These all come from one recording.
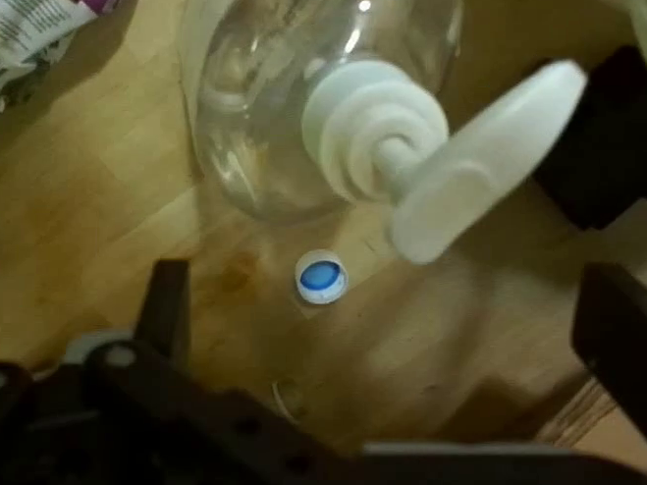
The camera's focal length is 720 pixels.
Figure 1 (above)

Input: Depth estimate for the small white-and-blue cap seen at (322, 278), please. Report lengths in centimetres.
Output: 43.7 cm
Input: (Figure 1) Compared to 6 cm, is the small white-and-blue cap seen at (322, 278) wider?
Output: No
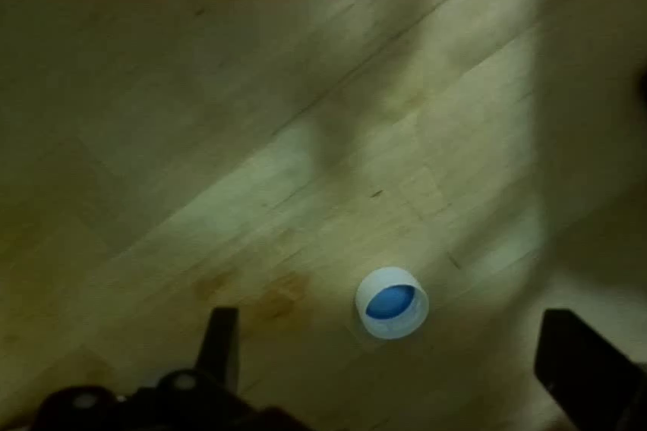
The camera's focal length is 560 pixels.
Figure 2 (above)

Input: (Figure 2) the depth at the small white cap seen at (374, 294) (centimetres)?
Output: 24.7 cm
